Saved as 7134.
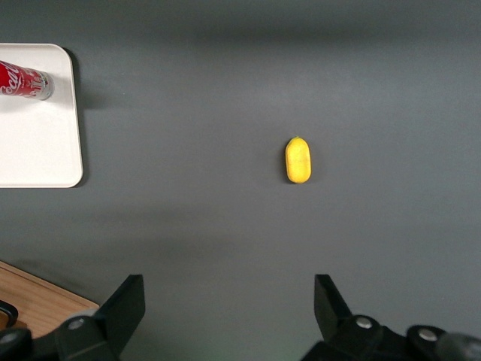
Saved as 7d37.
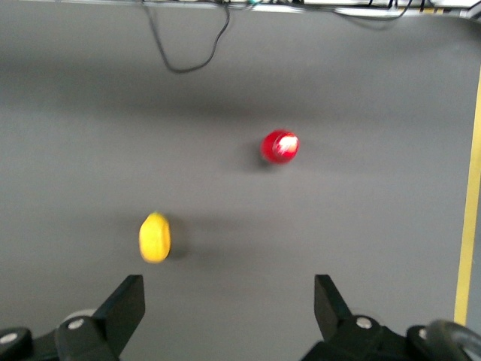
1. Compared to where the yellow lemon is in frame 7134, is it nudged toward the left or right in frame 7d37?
left
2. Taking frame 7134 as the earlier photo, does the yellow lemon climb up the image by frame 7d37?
no
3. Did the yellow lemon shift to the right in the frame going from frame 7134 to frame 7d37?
no
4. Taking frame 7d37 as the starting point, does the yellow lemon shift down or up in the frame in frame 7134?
up
